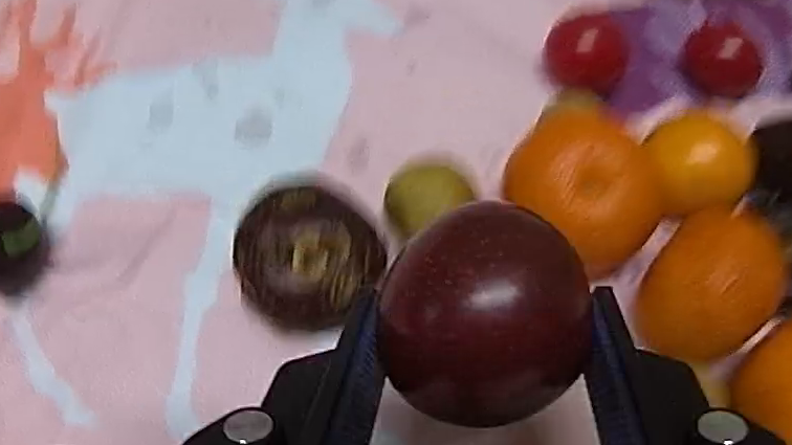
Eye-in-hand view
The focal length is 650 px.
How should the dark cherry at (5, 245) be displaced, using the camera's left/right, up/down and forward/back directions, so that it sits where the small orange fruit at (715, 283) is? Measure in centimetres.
right 19.2 cm; down 0.6 cm; forward 0.6 cm
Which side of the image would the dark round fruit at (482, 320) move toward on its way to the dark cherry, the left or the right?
left
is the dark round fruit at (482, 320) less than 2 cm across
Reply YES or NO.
NO
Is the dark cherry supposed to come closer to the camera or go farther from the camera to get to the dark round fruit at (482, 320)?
closer
